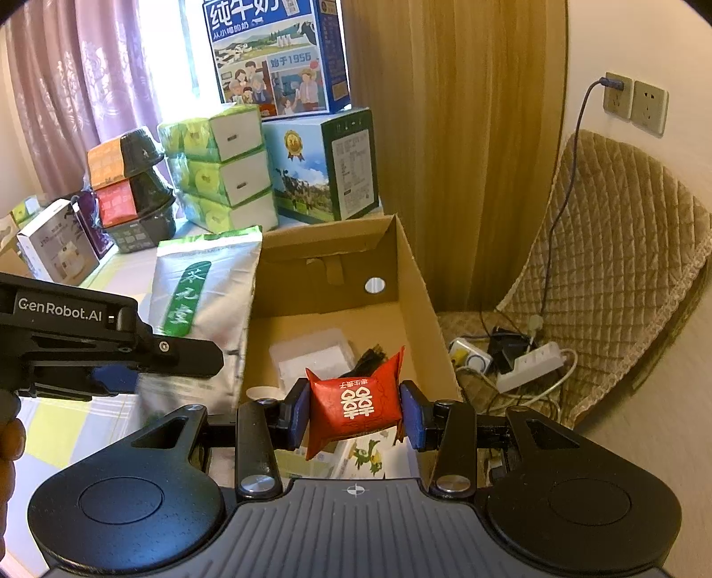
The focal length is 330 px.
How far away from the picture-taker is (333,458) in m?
0.24

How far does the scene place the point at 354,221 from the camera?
35.1 centimetres

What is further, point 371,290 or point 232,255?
point 371,290

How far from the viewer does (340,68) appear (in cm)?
46.6

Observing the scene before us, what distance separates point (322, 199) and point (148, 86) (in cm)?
129.0

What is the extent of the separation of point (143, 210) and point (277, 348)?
17.97 inches

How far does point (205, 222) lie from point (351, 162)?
32.4 centimetres

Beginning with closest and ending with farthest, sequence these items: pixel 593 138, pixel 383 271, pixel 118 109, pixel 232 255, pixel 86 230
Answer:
pixel 232 255, pixel 383 271, pixel 593 138, pixel 86 230, pixel 118 109

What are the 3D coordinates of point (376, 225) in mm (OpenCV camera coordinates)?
(23, -89, 355)

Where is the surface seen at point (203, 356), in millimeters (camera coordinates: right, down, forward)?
(-72, 23, 145)

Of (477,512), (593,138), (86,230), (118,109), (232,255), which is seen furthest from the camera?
(118,109)

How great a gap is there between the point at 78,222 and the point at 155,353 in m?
0.71

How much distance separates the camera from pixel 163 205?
0.59 m

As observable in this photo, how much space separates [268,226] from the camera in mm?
599

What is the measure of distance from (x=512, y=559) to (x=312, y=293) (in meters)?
0.39

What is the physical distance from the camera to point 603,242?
482mm

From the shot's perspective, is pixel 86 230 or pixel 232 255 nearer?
pixel 232 255

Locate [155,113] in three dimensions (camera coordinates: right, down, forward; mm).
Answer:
(-921, -893, 1135)

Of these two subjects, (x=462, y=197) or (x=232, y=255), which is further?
(x=462, y=197)

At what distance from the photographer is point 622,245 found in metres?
0.43

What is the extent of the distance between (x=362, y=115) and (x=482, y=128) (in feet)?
0.97

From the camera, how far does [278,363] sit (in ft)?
1.24

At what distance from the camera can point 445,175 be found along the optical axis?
2.265 feet
